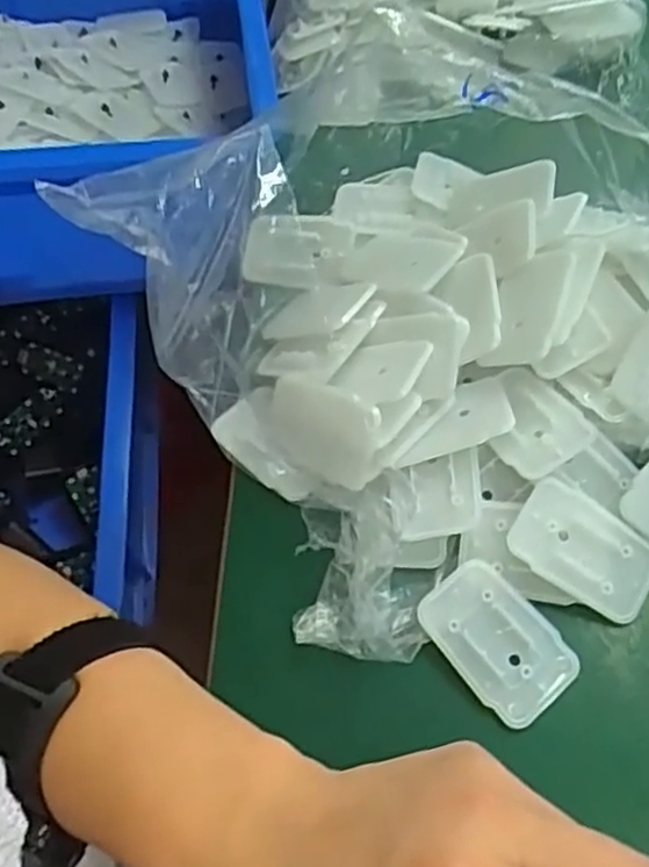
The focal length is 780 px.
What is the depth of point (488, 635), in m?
0.342
